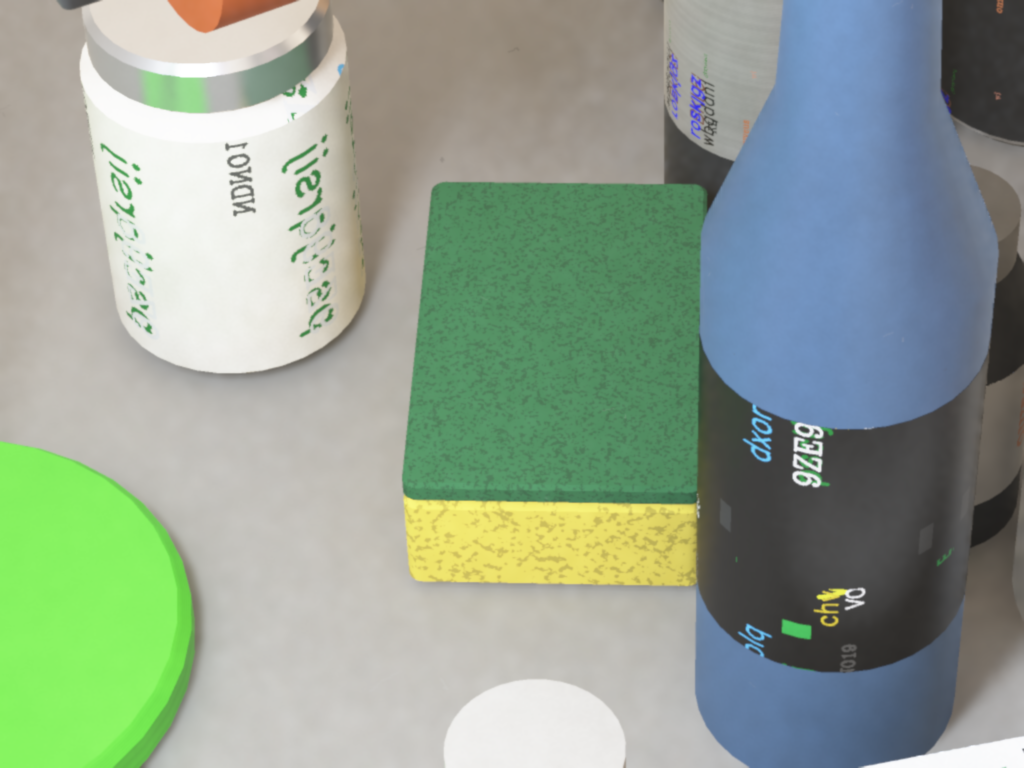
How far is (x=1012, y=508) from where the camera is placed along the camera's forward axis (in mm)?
799

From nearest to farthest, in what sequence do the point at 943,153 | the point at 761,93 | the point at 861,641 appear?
1. the point at 943,153
2. the point at 861,641
3. the point at 761,93

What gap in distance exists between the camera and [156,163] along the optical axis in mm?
791

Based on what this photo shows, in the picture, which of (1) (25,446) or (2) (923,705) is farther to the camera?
(1) (25,446)

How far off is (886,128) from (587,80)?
0.303m

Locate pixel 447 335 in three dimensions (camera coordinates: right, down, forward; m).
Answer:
(-0.016, -0.012, 0.802)

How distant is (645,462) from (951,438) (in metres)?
0.110

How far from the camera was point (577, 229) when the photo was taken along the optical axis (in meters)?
0.828

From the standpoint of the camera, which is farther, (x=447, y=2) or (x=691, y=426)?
(x=447, y=2)

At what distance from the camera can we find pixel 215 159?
2.581 feet

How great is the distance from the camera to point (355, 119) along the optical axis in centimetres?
91.5

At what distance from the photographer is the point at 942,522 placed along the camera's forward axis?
2.278 feet

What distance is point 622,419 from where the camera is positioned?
780 millimetres

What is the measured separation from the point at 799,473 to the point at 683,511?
0.096 m

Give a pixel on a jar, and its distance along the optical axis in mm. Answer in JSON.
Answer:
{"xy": [225, 180], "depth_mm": 792}

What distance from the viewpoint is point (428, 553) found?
2.568 ft

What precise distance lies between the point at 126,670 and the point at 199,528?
0.196 feet

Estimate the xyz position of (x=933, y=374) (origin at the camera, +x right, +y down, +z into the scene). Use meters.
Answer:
(0.084, -0.002, 0.659)
